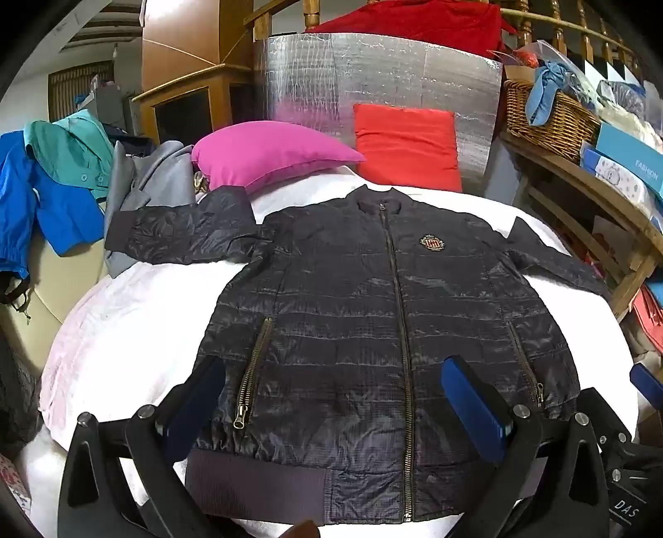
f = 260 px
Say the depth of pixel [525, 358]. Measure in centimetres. 24.8 cm.
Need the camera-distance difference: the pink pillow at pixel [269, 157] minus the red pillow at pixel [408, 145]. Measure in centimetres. -29.6 cm.
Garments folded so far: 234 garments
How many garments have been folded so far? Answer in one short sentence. So far, 234 garments have been folded.
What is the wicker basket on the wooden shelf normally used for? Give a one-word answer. Storage
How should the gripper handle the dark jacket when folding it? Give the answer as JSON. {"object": "dark jacket", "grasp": "pinch the fabric at a sleeve or hem edge", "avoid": "pulling on the zippers", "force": "gentle"}
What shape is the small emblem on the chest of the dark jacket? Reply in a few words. Roughly a diamond or oval
